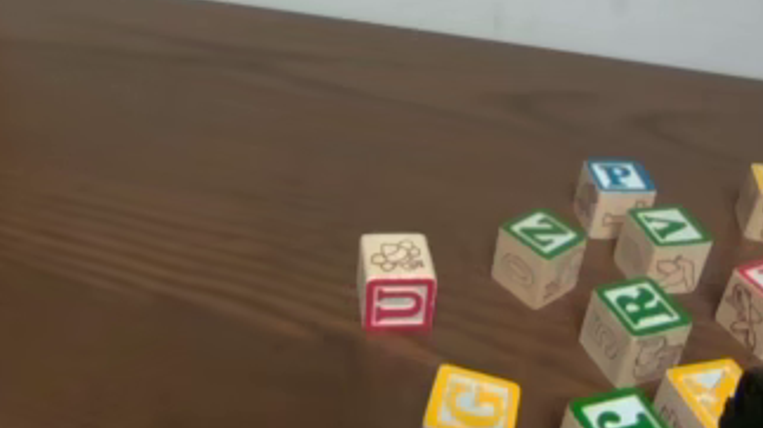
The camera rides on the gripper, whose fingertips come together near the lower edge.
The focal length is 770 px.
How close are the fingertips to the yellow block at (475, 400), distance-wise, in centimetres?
~18.6 centimetres

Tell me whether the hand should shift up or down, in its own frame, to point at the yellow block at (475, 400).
down

